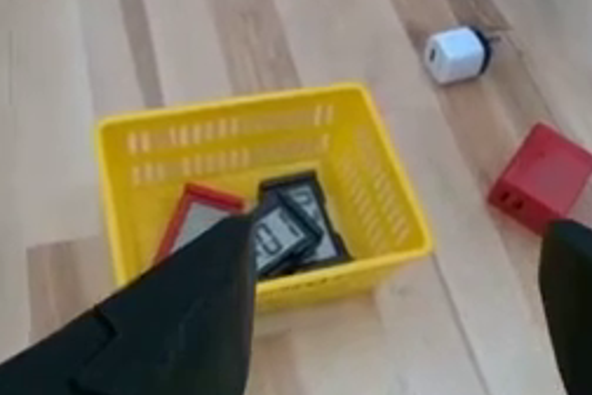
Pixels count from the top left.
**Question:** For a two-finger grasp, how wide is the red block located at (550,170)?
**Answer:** The red block located at (550,170) measures 4.3 centimetres across.

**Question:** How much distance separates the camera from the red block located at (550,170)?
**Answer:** Looking through the camera, the red block located at (550,170) is about 45.5 centimetres away.

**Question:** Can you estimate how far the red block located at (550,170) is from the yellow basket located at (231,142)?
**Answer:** Between the yellow basket located at (231,142) and the red block located at (550,170), the distance is 19.0 centimetres.

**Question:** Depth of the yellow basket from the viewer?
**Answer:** The distance between the lens and the yellow basket is 43.2 centimetres.

